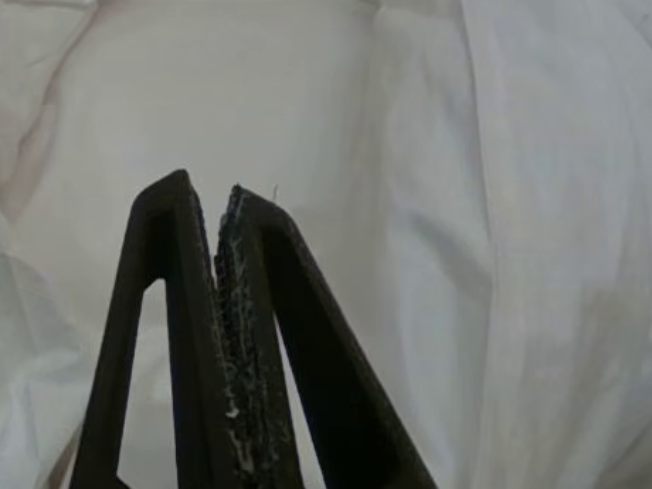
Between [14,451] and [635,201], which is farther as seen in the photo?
[635,201]

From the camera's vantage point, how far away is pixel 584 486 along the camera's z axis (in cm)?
31.2

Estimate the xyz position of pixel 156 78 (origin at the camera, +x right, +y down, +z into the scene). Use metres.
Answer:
(-0.084, -0.082, 0.448)

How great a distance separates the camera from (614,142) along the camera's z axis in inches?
13.93

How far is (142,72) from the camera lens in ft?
1.486

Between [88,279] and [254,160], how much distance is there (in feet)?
0.293

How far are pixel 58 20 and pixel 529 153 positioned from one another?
26.4 centimetres

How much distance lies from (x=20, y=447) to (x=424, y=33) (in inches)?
8.76

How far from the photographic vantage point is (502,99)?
350mm

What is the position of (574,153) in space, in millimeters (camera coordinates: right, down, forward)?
(86, -32, 349)

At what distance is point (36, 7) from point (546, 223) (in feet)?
0.923

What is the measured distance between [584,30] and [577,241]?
0.298ft

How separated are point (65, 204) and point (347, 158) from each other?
123mm

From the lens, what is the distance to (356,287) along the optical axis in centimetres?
31.3

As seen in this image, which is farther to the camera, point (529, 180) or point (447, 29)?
point (447, 29)

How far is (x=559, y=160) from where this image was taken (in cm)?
34.7

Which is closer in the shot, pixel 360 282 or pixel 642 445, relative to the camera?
pixel 360 282

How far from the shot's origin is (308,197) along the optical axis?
383mm

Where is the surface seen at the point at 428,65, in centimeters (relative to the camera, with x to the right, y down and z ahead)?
(3.7, -6.7, 36.2)

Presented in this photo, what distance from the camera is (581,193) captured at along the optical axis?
13.58 inches

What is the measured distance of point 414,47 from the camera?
1.223 feet
